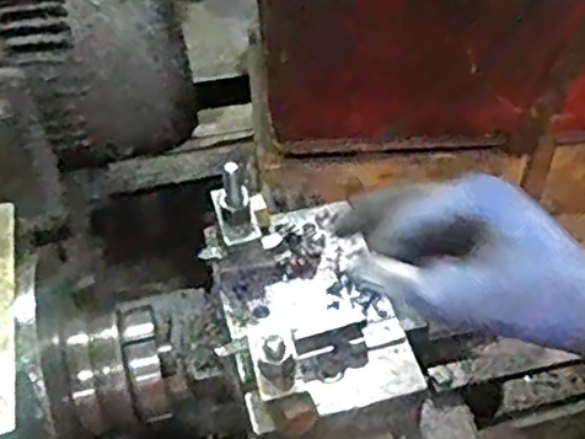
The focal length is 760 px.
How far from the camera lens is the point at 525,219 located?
0.335 meters

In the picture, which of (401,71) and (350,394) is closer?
(350,394)

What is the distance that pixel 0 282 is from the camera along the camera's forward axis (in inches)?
16.38

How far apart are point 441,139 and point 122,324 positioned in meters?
0.345

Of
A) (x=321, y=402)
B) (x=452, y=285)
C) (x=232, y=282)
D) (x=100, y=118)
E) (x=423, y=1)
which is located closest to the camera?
(x=452, y=285)

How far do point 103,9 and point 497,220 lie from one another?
444mm

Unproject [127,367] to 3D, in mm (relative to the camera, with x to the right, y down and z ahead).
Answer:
(-91, 84, 436)

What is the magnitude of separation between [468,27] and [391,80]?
0.247 feet

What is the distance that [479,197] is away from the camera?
0.337 metres

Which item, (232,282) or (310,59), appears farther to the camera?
(310,59)

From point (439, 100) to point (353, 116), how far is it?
0.244 ft

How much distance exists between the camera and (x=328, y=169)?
68.2cm

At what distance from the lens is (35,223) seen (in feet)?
2.177

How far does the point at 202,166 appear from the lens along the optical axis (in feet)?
3.062

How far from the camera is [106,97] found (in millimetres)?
673

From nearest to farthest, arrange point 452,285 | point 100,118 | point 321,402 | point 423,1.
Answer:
point 452,285, point 321,402, point 423,1, point 100,118

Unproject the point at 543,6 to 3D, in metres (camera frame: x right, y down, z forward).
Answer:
(0.197, -0.165, 0.581)

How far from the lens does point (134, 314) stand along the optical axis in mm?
455

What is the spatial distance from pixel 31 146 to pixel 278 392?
314 millimetres

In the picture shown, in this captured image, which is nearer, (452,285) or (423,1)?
(452,285)

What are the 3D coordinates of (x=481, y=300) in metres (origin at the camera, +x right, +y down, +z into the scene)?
(0.081, 0.035, 0.313)

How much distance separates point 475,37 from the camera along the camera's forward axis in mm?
600

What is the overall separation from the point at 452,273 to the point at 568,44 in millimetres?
368
